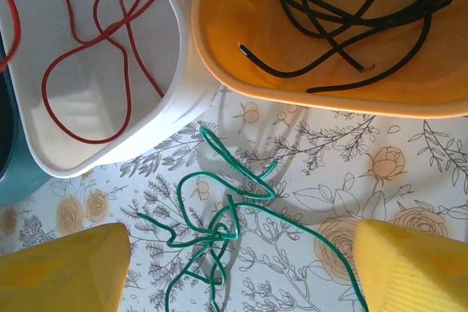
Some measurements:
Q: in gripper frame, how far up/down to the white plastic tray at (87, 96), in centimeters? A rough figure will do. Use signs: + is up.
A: -4
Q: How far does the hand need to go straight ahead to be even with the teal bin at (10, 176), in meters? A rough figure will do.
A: 0.14
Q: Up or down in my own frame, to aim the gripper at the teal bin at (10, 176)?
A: down
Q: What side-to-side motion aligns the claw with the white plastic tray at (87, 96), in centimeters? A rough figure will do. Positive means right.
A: -14
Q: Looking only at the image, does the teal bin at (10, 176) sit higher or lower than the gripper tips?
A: Higher
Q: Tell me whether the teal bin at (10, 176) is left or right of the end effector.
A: left
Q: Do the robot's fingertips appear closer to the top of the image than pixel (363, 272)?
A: Yep
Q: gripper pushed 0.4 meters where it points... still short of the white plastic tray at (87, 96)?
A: Nope
